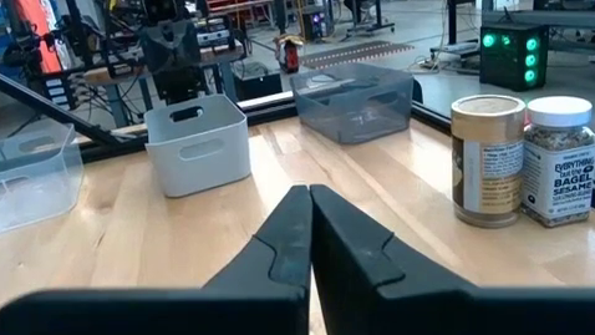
My fingers vs the lid located at (554, 111): how far apart, left to right in centimetres? Roughly is fine.
right 22 cm
Give the distance from the end effector fingertips to the white-capped jar located at (559, 136). (Unit: centimetres) Roughly is fine.
32 cm
What is the remaining forward travel for the fingers to reach the lid located at (554, 111) in centimetres? Roughly is fine.
22 cm
